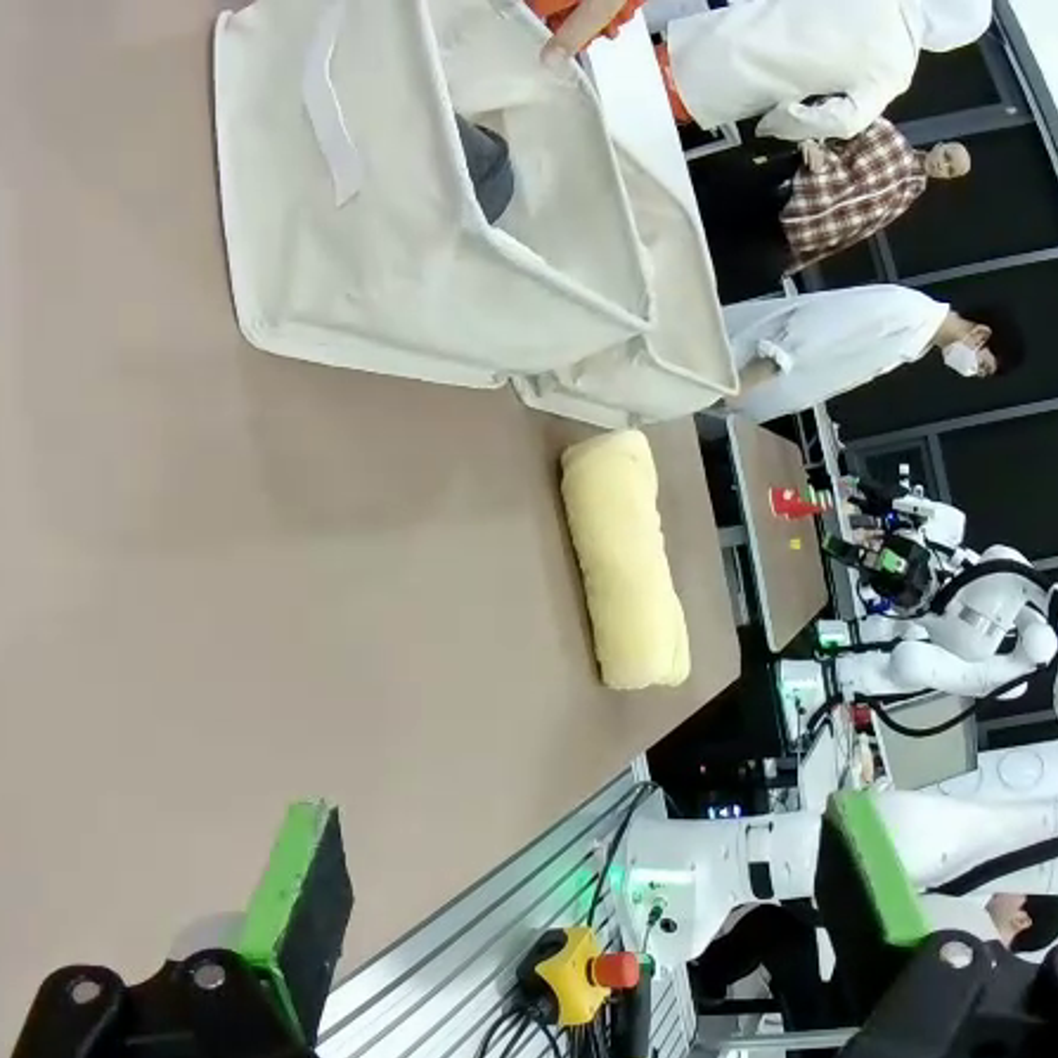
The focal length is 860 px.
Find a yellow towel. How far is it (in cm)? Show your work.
Pixel: (626, 555)
Endpoints: (599, 434), (648, 687)
Apparent span = √((648 − 599)² + (687 − 434)²) = 258 px
Physical span ≈ 20.9 cm
Distance from the camera = focal length × physical span / apparent span = 860 × 20.9 / 258 = 69.7 cm
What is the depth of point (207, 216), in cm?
37.7
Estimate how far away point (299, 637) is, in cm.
39.9
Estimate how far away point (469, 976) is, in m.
0.707
